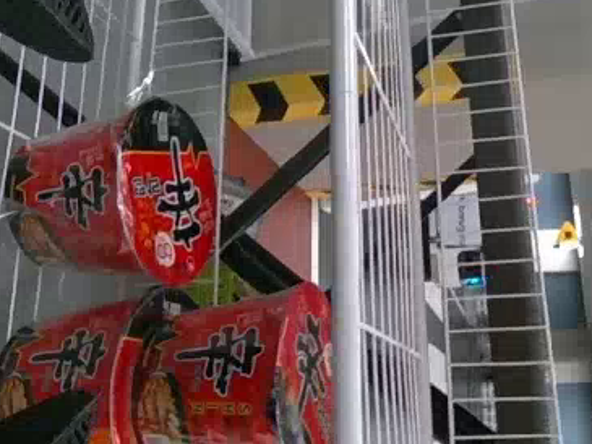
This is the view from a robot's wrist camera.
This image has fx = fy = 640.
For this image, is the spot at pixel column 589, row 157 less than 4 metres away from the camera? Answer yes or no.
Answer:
Yes.
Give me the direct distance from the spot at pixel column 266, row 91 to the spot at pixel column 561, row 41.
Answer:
78.6 centimetres.
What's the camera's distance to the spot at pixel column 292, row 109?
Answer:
174.8 centimetres.
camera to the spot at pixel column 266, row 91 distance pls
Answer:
178.1 centimetres.
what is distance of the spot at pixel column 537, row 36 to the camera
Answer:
157.6 centimetres.
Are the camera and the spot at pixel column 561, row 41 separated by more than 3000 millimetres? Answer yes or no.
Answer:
No.
